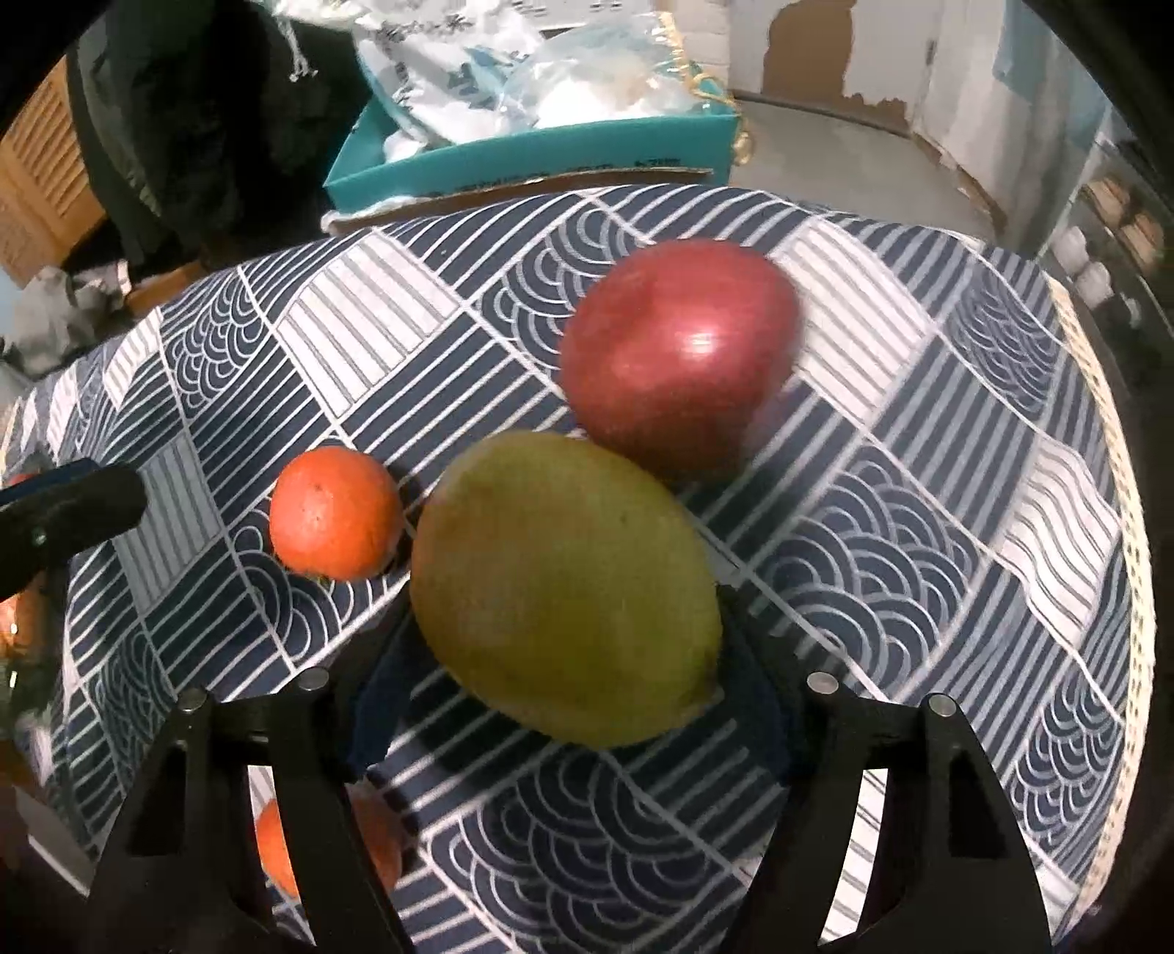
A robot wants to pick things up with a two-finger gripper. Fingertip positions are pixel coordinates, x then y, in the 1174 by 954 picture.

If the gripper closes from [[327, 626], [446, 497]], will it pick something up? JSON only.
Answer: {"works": false, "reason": "slips"}

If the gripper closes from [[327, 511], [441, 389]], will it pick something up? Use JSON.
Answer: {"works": false, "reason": "finger_hits_object"}

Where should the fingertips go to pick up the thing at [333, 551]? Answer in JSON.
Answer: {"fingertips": [[321, 615], [400, 445]]}

